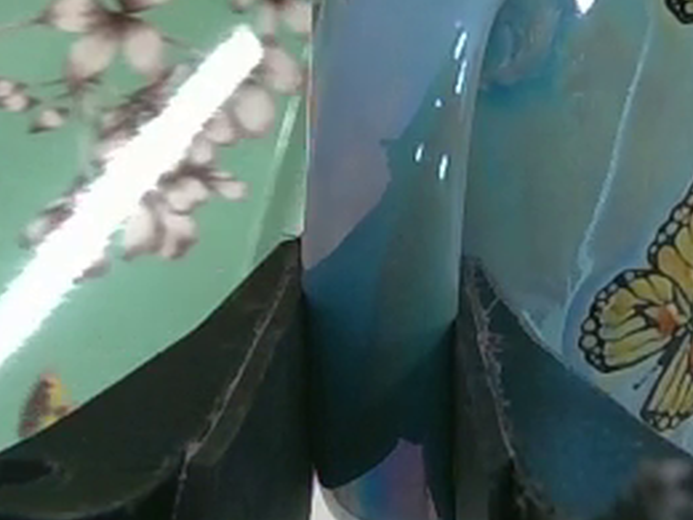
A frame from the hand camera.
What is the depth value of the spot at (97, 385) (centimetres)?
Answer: 41.1
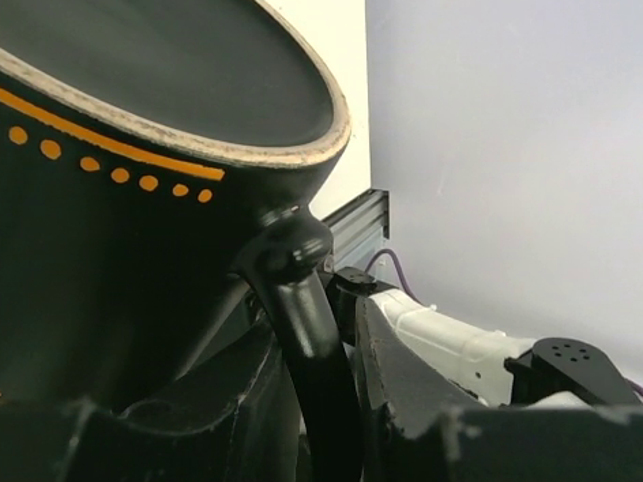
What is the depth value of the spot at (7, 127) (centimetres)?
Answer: 7.5
